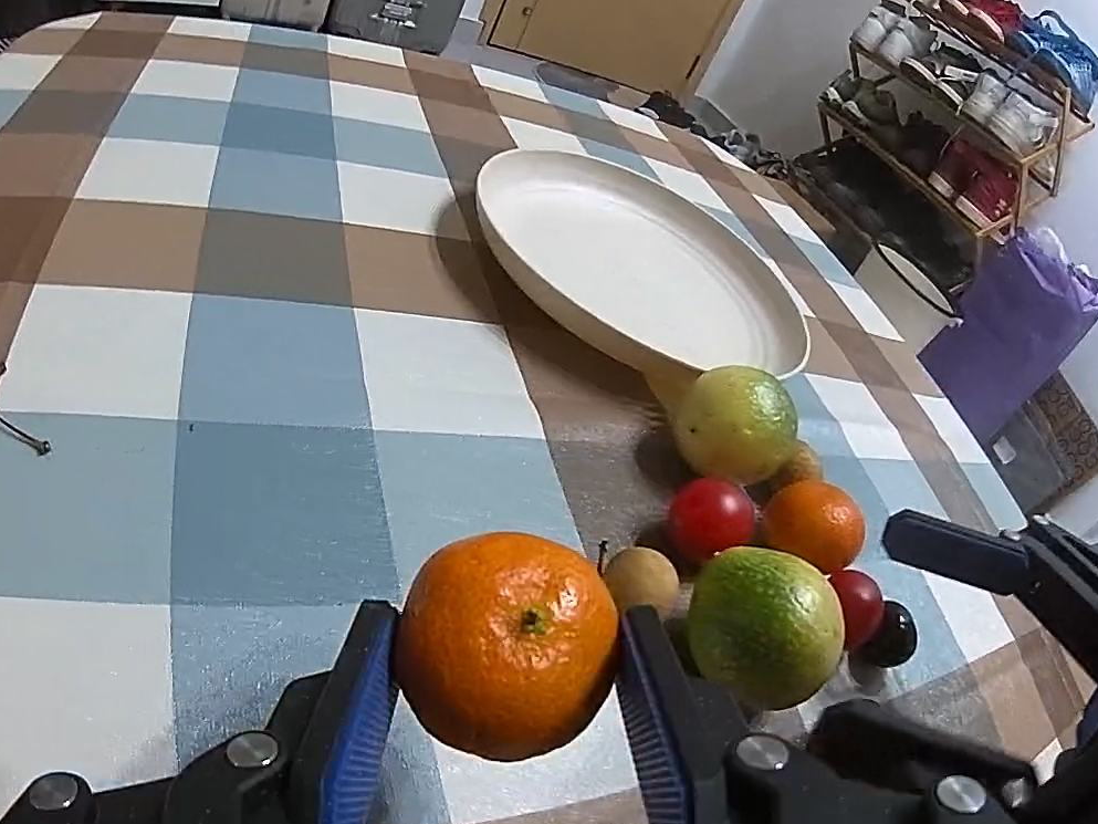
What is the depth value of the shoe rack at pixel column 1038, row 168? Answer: 1.40 meters
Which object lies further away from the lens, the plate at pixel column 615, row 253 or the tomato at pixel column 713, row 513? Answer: the plate
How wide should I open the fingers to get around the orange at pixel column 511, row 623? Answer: 0.04 meters
